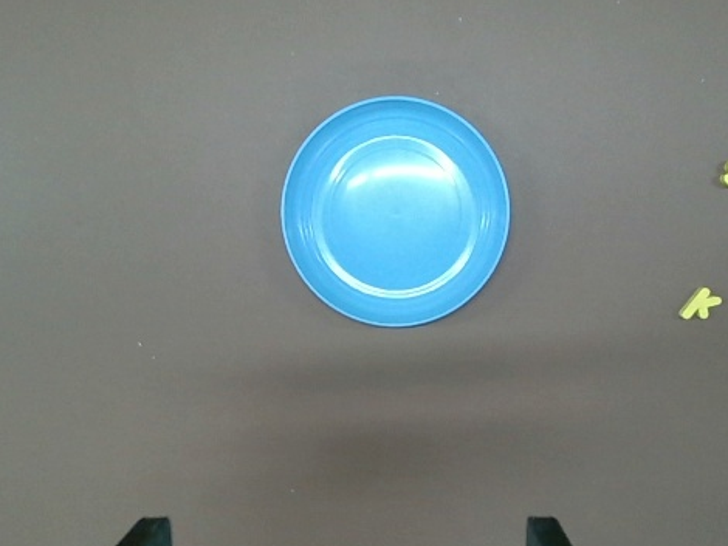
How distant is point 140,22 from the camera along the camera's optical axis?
21.56 inches

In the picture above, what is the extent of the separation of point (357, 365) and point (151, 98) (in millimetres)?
304

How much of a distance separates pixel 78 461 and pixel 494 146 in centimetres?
49.4

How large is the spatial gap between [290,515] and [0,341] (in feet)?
1.058

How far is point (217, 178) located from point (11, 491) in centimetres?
37.0

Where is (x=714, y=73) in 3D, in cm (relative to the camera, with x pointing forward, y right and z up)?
(51.4, 30.5, 17.3)

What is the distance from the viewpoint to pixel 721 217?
1.711 ft

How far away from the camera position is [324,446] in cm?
56.2

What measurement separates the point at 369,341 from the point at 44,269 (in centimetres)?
31.1

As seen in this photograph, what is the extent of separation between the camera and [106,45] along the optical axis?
1.810 feet

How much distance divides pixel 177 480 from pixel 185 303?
0.566 ft

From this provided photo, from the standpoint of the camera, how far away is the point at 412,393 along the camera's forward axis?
1.813 ft

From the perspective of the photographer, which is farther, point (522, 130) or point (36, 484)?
point (36, 484)

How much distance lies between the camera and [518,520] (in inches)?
21.76

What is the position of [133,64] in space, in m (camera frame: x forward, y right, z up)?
(0.551, -0.204, 0.186)

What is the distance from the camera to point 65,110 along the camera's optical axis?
55.8 centimetres

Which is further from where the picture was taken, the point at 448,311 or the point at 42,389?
the point at 42,389

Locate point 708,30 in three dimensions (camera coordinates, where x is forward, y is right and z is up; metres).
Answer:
(0.512, 0.297, 0.209)

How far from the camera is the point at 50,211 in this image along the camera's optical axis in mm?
566

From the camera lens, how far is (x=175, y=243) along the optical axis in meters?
0.559

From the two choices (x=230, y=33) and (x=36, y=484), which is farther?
(x=36, y=484)
